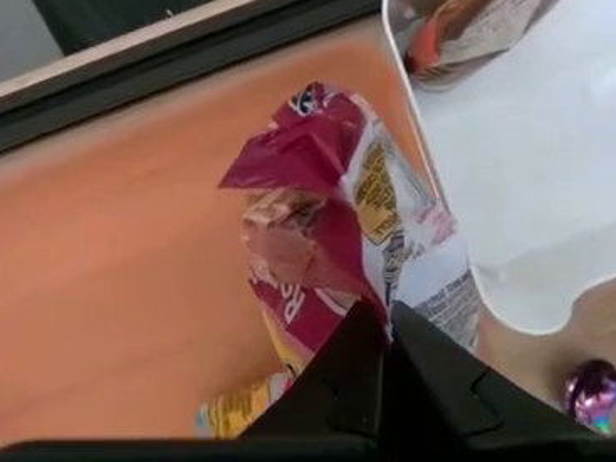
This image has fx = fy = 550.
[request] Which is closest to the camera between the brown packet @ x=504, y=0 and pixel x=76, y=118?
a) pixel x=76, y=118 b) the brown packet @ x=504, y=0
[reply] b
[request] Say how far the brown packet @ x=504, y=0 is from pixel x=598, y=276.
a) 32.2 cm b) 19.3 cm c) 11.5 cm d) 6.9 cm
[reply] c
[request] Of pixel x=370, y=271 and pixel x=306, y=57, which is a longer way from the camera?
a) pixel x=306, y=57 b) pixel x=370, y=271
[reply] a
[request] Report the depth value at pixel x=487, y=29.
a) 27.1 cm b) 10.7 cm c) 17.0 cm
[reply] c
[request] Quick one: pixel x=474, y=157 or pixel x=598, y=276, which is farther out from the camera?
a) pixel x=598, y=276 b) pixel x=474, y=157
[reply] b
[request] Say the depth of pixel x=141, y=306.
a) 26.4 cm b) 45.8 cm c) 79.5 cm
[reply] a
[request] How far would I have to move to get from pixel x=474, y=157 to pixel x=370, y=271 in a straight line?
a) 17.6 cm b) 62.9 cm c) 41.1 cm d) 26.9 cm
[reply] a
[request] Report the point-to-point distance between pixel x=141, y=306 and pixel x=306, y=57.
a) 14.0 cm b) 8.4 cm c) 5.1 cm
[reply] a
